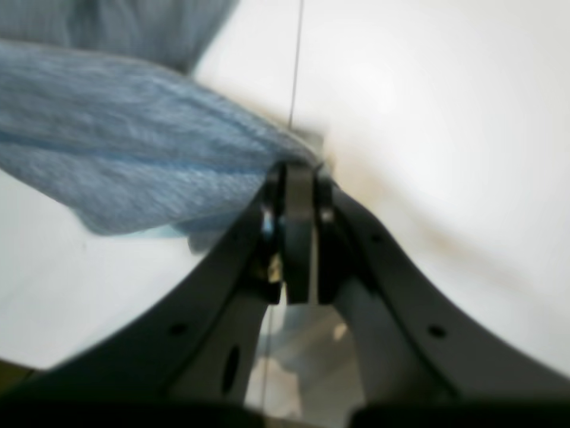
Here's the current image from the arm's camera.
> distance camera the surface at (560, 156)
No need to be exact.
Its depth is about 17 centimeters.
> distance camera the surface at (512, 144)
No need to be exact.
Its depth is about 18 centimeters.
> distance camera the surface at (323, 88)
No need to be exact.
Its depth is about 19 centimeters.
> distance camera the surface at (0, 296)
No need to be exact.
Its depth is about 24 centimeters.
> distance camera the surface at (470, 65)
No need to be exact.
Its depth is about 17 centimeters.
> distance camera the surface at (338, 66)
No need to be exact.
Its depth is about 18 centimeters.
